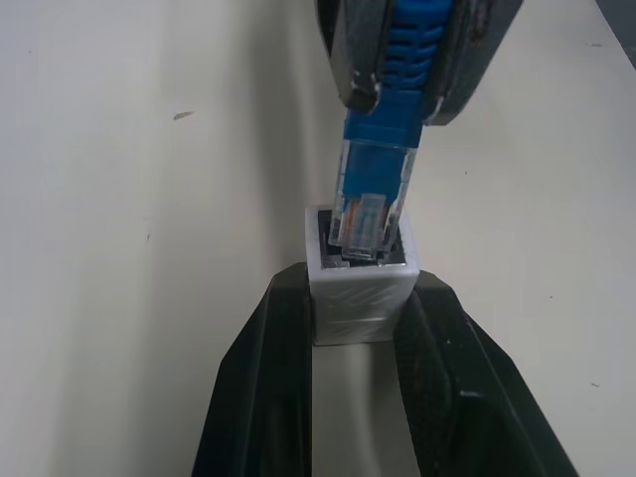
Operator: Measure how far the point at (432, 341) and the white coupler @ (361, 293) are from each other. (in mm) Just the number.
Robot: 17
Operator: Measure how far the point at (336, 438) and the point at (165, 406) are from each other. (in mm) Just the number.
Robot: 39
Operator: Measure how far the point at (246, 252) and the point at (247, 155) are from each other. (in mm) Just the number.
Robot: 35
Operator: Measure how far the point at (279, 191) and the point at (452, 375) are from each other. (in mm) Just the number.
Robot: 75
